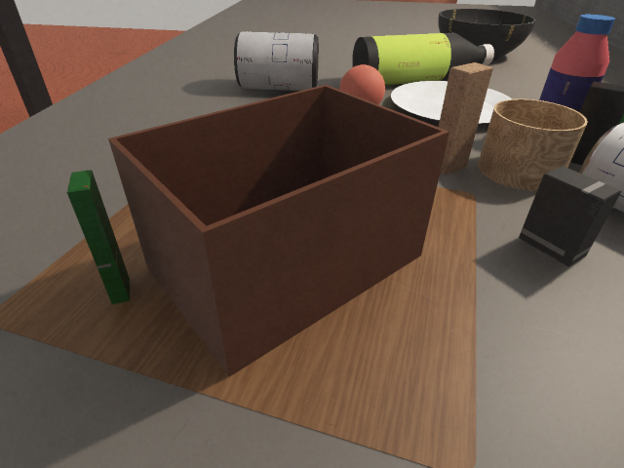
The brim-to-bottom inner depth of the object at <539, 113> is 6 cm.
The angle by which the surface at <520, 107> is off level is 90 degrees.
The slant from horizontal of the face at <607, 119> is 90 degrees.
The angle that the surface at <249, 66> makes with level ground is 86 degrees.
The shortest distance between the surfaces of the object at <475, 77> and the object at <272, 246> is 11 cm.
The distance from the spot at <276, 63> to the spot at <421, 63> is 21 cm.
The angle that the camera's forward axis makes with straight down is 53 degrees.
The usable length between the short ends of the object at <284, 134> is 15 cm.
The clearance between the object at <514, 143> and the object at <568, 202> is 6 cm.
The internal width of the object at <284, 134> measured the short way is 10 cm.
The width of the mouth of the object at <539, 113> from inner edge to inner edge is 7 cm.
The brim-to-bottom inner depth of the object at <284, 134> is 9 cm.
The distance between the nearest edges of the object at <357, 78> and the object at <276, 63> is 5 cm.
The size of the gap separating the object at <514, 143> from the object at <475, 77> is 1 cm.
